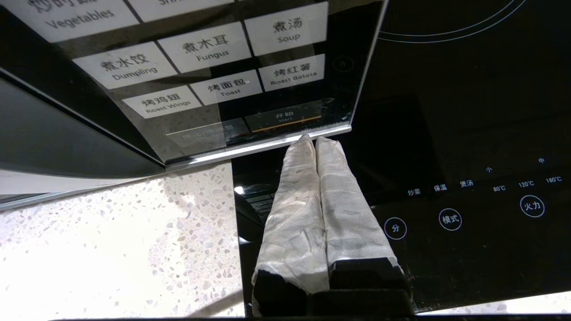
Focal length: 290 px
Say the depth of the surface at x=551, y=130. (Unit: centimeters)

17.3 cm

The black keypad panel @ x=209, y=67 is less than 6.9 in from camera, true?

Yes

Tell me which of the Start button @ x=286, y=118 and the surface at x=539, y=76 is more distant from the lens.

The surface at x=539, y=76

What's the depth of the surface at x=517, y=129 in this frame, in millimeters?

175 mm

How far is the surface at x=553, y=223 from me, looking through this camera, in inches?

6.1 in

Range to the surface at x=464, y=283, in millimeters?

150 mm

